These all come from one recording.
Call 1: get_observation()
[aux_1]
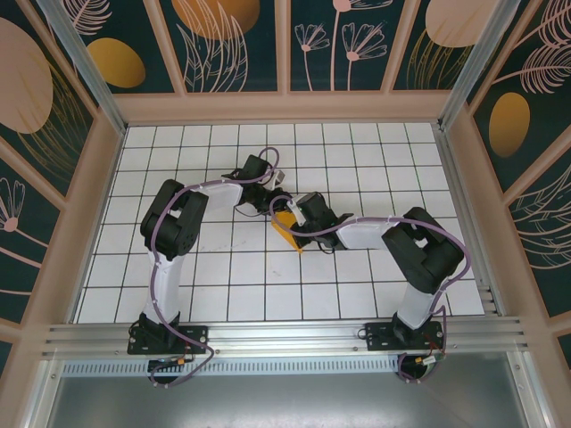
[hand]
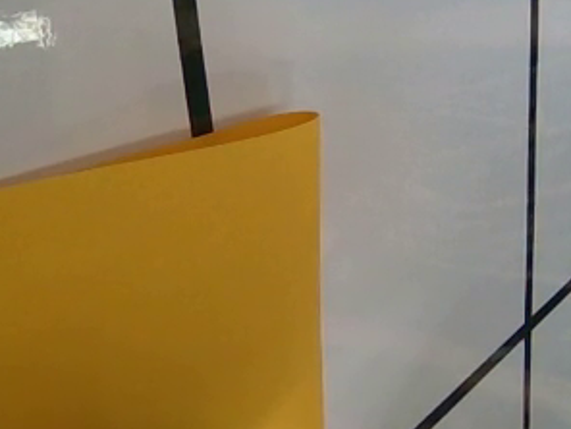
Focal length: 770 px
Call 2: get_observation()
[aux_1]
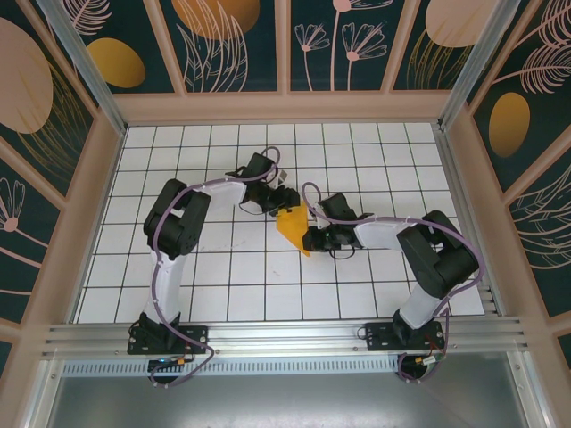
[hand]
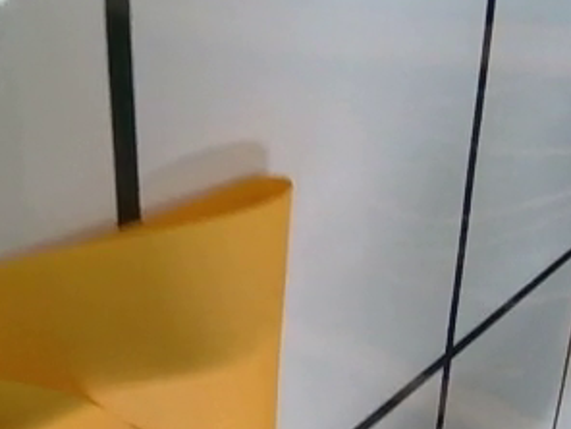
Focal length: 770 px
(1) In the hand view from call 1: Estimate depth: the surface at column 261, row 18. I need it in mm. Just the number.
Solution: 103
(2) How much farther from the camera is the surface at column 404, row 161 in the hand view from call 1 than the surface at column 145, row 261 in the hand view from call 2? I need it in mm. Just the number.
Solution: 42
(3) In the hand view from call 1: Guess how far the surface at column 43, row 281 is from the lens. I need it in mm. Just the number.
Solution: 80
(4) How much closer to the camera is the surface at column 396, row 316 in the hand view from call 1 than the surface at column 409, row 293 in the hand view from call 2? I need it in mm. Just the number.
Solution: 22
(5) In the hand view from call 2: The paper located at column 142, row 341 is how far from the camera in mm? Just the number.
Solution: 97
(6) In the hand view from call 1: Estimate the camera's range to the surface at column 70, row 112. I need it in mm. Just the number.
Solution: 82
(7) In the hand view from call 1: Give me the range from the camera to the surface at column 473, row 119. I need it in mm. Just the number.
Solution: 156
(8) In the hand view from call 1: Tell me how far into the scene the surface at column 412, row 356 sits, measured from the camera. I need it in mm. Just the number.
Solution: 151
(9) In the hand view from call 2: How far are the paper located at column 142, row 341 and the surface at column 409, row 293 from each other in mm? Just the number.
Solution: 82
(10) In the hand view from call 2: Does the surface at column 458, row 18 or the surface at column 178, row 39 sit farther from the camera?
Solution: surface at column 458, row 18
